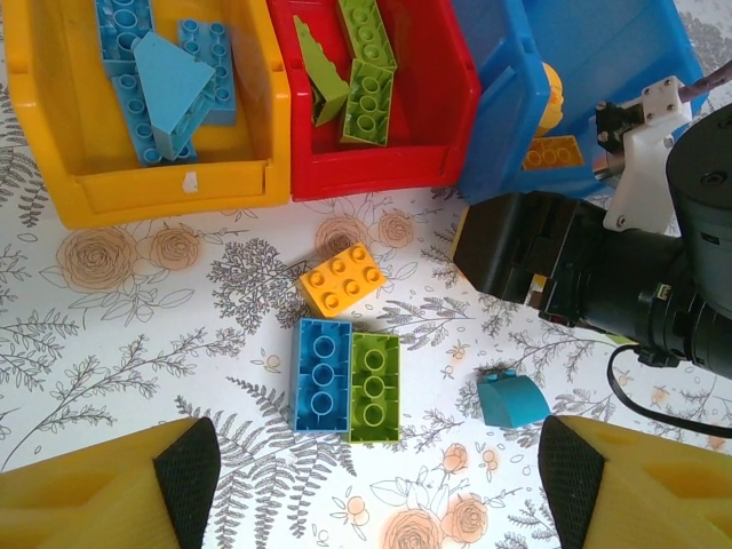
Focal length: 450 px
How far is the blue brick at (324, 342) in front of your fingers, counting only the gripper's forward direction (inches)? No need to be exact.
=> roughly 6 in
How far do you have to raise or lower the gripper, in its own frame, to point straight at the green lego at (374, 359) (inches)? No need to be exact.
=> 4 in down
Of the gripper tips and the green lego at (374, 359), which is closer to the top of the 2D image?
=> the green lego at (374, 359)
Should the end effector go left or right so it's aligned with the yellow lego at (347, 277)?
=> left
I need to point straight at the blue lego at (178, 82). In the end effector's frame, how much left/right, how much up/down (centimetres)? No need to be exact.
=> 10 cm left; 6 cm up
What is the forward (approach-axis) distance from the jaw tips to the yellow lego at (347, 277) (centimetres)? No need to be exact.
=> roughly 18 cm
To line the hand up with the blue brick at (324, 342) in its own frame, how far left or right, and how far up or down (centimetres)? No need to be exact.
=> 3 cm left; 8 cm down
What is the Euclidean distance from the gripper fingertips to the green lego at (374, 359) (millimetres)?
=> roughly 184 mm
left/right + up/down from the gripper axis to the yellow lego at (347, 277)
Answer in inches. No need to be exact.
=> 1 in left; 2 in down
